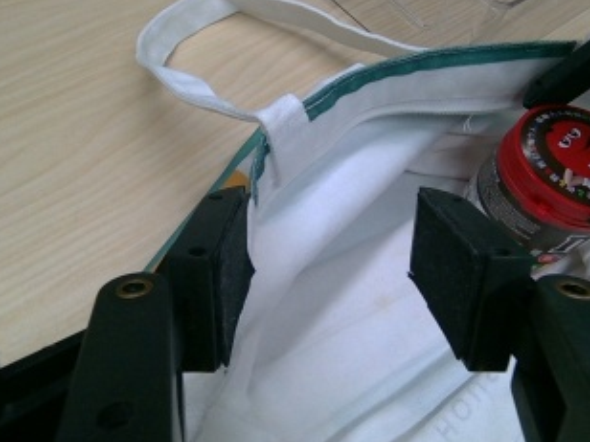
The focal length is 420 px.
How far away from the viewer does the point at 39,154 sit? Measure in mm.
Somewhere near 240mm.
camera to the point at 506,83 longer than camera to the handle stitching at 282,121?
Yes.
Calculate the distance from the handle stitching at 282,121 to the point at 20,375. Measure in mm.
Estimated: 122mm.
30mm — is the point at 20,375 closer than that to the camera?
No.
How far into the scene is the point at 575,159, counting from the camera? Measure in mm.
Looks like 183mm.
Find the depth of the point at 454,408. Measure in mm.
184mm.
